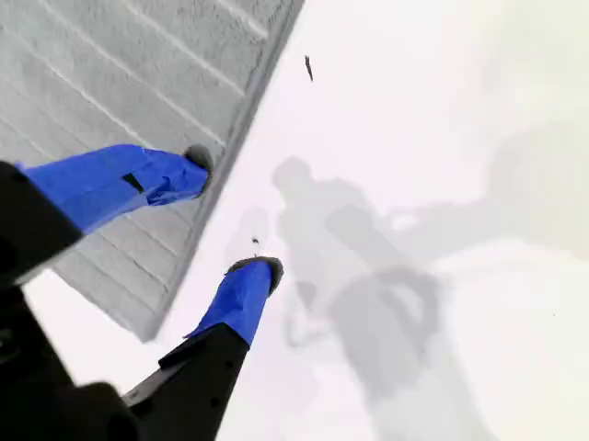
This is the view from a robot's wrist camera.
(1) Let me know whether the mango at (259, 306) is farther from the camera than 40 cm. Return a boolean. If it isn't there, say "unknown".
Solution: unknown
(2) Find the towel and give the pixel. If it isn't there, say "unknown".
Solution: (121, 83)
